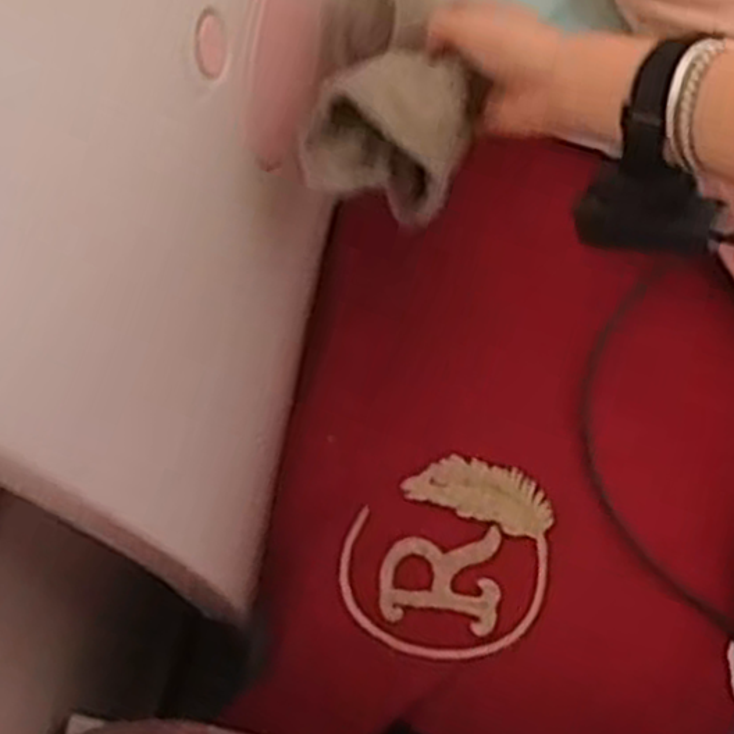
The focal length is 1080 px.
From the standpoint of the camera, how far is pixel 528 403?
718 millimetres

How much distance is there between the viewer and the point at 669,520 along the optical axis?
71.3 cm

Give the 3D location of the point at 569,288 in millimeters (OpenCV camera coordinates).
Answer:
(134, -52, 713)

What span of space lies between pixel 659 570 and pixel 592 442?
92 mm

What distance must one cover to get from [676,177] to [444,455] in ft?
0.930

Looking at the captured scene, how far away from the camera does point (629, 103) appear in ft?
1.643

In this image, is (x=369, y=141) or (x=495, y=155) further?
(x=495, y=155)

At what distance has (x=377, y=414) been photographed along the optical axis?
2.495ft

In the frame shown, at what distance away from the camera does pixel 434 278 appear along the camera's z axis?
738 millimetres

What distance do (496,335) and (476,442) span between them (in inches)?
2.86

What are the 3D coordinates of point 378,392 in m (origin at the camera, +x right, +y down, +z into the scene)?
(0.008, 0.018, 0.765)

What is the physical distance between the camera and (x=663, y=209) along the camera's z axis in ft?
1.670

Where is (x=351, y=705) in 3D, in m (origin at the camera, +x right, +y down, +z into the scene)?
(-0.011, 0.243, 0.787)

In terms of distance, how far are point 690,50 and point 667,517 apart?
33.6 cm

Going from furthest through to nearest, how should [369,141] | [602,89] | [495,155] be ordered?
1. [495,155]
2. [369,141]
3. [602,89]

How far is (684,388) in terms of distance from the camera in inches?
28.23

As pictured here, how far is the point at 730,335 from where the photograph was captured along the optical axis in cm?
71.5

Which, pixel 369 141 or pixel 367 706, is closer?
pixel 369 141

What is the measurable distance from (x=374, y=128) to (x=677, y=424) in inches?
11.48

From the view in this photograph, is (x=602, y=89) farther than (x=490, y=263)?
No

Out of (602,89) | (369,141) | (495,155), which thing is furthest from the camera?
(495,155)

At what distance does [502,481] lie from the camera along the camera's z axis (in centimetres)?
71.6

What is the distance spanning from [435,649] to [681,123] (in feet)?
1.277
